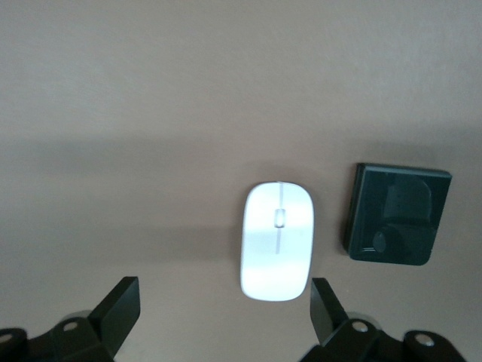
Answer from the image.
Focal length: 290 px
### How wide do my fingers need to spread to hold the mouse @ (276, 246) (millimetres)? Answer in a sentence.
The mouse @ (276, 246) measures 58 mm across.

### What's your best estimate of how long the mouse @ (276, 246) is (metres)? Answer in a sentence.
The estimate for the length of the mouse @ (276, 246) is 0.108 m.

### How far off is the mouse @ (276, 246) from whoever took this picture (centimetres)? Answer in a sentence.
Relative to the camera, the mouse @ (276, 246) sits at a depth of 24.2 cm.

